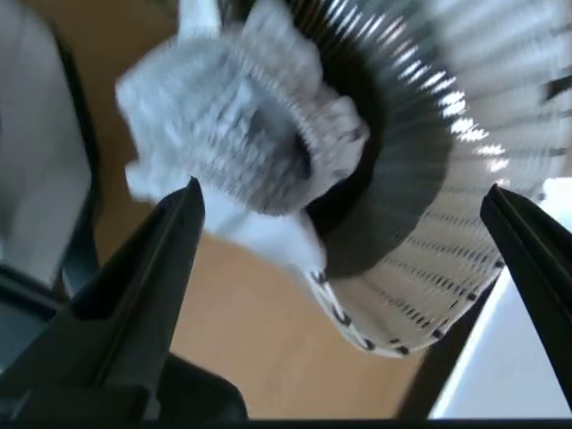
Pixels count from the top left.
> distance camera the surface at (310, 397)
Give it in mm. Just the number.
815
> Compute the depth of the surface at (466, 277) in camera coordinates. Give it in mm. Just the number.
372
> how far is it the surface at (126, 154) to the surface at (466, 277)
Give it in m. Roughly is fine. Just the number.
0.52
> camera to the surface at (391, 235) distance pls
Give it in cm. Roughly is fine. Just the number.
52
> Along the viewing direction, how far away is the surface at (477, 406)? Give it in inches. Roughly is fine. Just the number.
30
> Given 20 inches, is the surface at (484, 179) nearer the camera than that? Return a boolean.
True
